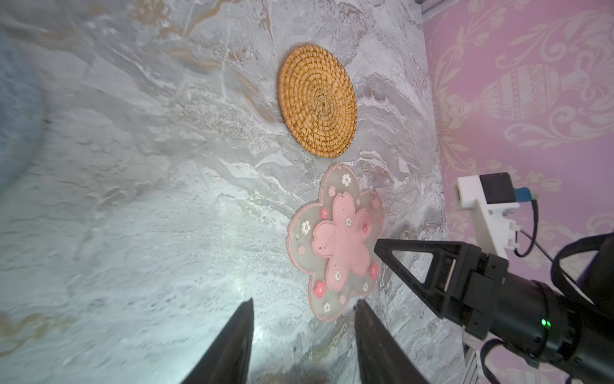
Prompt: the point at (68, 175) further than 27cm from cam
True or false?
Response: False.

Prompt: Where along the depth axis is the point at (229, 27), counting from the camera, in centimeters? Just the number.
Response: 17.2

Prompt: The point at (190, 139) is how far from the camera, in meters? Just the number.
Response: 0.153

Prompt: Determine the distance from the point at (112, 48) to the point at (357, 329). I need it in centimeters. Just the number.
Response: 19.5

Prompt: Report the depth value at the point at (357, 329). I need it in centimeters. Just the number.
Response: 9.1

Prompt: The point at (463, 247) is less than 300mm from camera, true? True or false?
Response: True.

